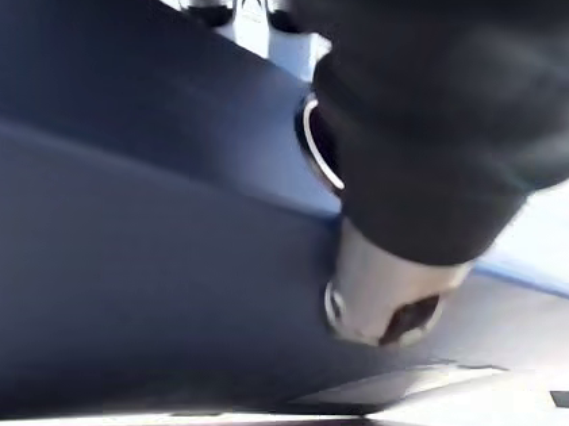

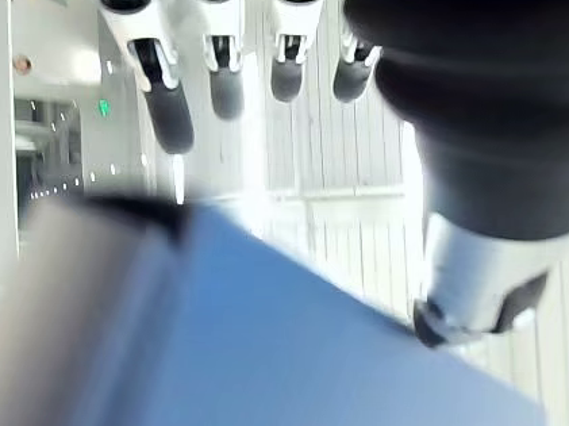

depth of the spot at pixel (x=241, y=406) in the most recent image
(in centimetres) 8.3
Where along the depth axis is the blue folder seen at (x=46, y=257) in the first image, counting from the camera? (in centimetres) 7.7
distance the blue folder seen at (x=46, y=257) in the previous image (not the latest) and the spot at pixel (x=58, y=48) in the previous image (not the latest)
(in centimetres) 3.8
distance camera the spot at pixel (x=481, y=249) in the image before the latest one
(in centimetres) 8.4
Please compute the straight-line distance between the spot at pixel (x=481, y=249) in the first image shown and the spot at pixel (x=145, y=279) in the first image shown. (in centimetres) 7.1
